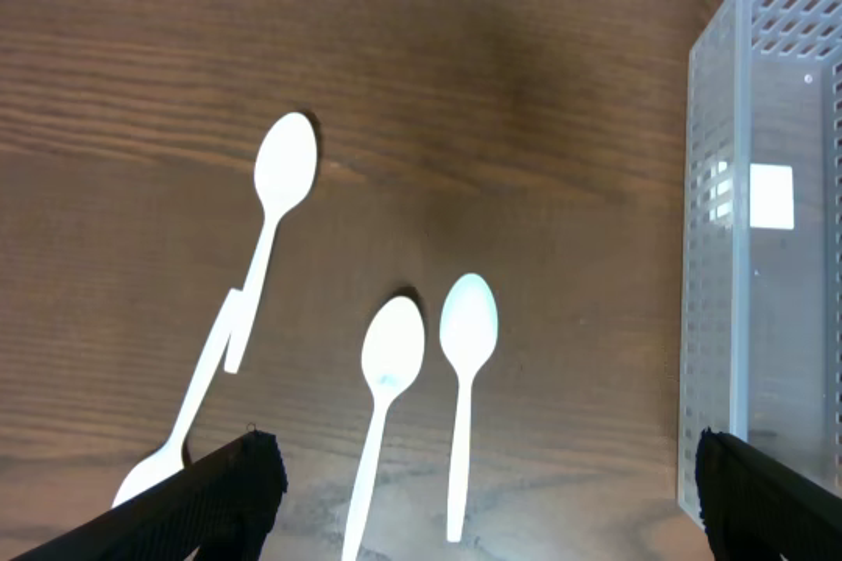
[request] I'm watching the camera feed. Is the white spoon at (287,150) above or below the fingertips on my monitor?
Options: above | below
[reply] above
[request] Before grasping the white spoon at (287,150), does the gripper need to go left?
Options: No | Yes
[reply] Yes
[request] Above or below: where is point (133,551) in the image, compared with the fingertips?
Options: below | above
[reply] below
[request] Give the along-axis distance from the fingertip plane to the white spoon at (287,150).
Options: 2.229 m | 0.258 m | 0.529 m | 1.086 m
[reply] 0.258 m
